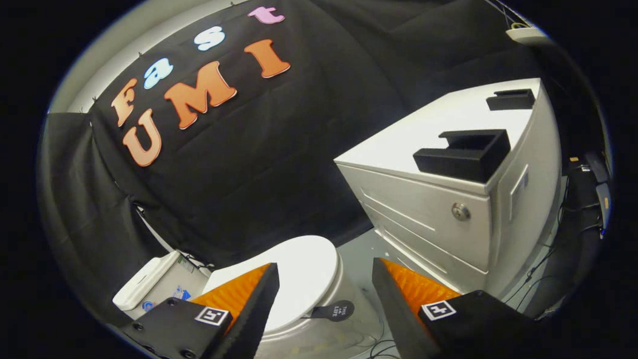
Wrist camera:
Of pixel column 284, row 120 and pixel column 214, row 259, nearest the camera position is pixel column 284, row 120.
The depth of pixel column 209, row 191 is 108 centimeters.
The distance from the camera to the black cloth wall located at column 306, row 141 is 111 centimeters.
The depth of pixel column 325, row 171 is 118 centimeters.
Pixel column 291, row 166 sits 113 centimeters from the camera.
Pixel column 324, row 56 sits 100 centimeters from the camera.
